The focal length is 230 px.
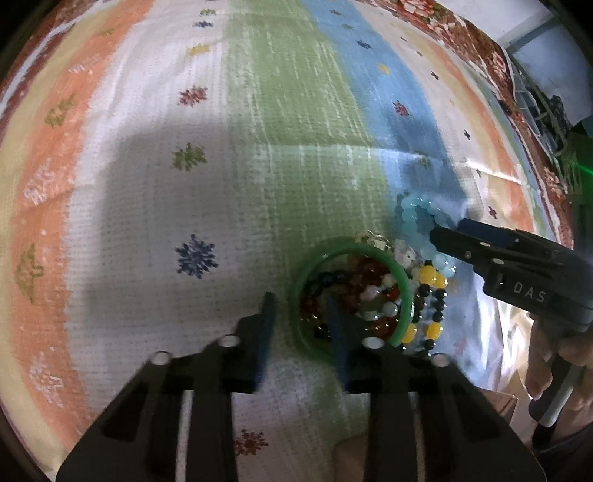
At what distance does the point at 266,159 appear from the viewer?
13.1cm

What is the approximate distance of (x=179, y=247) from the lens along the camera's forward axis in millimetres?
108

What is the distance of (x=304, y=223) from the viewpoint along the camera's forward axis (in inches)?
5.23

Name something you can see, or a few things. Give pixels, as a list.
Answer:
- metal rack [549, 111]
- green bangle [297, 293]
- bracelet [411, 211]

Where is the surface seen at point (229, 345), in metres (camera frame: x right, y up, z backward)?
(-0.026, -0.037, -0.075)

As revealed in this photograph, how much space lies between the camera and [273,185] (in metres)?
0.130

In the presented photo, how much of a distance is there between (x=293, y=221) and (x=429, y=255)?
4.35 inches

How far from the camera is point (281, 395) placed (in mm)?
112

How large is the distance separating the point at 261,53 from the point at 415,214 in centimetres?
19.0

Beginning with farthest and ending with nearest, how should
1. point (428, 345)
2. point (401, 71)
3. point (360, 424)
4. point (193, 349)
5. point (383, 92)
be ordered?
point (401, 71) → point (383, 92) → point (428, 345) → point (360, 424) → point (193, 349)

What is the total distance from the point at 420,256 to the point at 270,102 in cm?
15.8

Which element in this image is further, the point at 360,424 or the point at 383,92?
the point at 383,92

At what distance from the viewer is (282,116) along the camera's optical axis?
140 mm

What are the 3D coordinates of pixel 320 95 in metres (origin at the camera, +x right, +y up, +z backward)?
(0.016, 0.120, -0.154)

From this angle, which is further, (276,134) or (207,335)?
(276,134)

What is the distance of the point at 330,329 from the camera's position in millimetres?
94

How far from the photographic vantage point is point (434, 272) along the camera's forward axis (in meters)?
0.141

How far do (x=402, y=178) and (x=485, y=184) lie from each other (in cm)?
18.2
